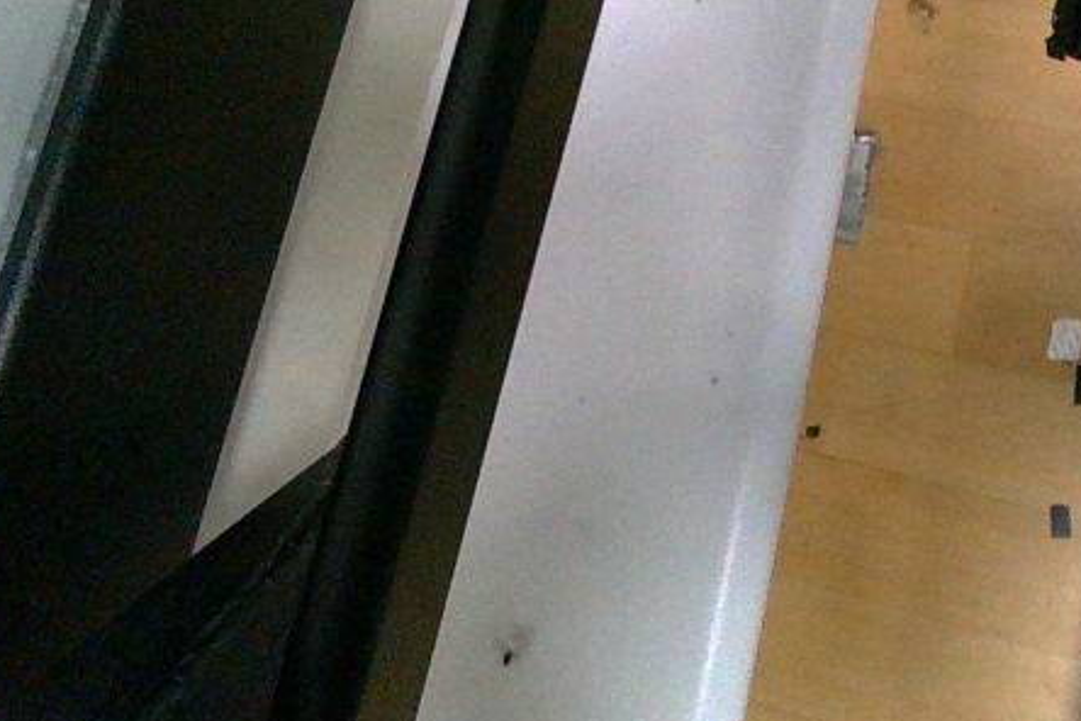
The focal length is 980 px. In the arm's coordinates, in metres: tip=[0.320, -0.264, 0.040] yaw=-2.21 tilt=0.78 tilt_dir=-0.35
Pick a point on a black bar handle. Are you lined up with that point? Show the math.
Black bar handle: pixel (432, 332)
Going straight down, the gripper lands at: (911, 457)
Gap right in the image ~ -0.020 m
Gap up in the image ~ 0.008 m
Image right, in the arm's axes = (cos(yaw), sin(yaw)) = (cos(-2.21), sin(-2.21)) = (-0.597, -0.803)
Image up, in the arm's axes = (-sin(yaw), cos(yaw)) = (0.803, -0.597)
Move = gap right * image right + gap up * image up = -0.020 * (-0.597, -0.803) + 0.008 * (0.803, -0.597) = (0.018, 0.011) m
New position = tip + move = (0.320, -0.264) + (0.018, 0.011) = (0.338, -0.253) m
Distance to move = sqrt(0.018**2 + 0.011**2) = 0.021 m
Lined up (within 0.02 m)? 0.021 >= 0.02, so no
